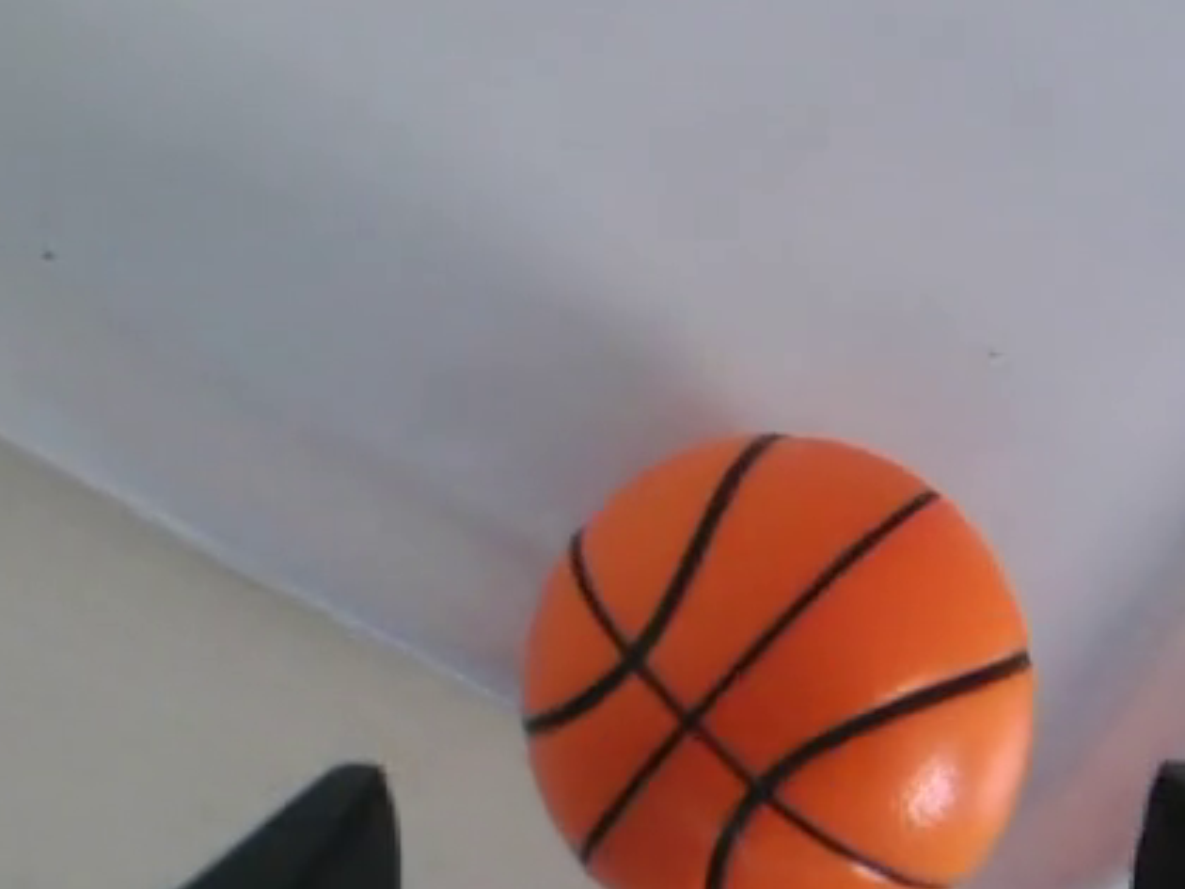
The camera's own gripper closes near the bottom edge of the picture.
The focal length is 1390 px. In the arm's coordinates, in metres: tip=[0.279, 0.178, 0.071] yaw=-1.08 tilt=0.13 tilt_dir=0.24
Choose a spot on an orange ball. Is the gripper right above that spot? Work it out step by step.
Orange ball: pixel (777, 698)
Spot straight below the gripper: (766, 778)
Error right in the picture: about 0.001 m
Error up in the picture: about 0.008 m
Picture right, in the arm's axes = (cos(yaw), sin(yaw)) = (cos(-1.08), sin(-1.08)) = (0.471, -0.882)
Picture up, in the arm's axes = (-sin(yaw), cos(yaw)) = (0.882, 0.471)
Move = error right * picture right + error up * picture up = 0.001 * (0.471, -0.882) + 0.008 * (0.882, 0.471) = (0.008, 0.003) m
Target = tip + move = (0.279, 0.178) + (0.008, 0.003) = (0.287, 0.181) m
Length of the move = sqrt(0.008^2 + 0.003^2) = 0.009 m
Lined up (within 0.02 m)? 0.009 < 0.02, so yes
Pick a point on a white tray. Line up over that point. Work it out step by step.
White tray: pixel (729, 190)
Spot straight below the gripper: (766, 778)
Error right in the picture: about -0.004 m
Error up in the picture: about 0.056 m
Picture right, in the arm's axes = (cos(yaw), sin(yaw)) = (cos(-1.08), sin(-1.08)) = (0.471, -0.882)
Picture up, in the arm's axes = (-sin(yaw), cos(yaw)) = (0.882, 0.471)
Move = error right * picture right + error up * picture up = -0.004 * (0.471, -0.882) + 0.056 * (0.882, 0.471) = (0.048, 0.030) m
Target = tip + move = (0.279, 0.178) + (0.048, 0.030) = (0.327, 0.208) m
Length of the move = sqrt(0.048^2 + 0.030^2) = 0.057 m
Lined up to begin with (within 0.02 m)? 0.057 >= 0.02, so no
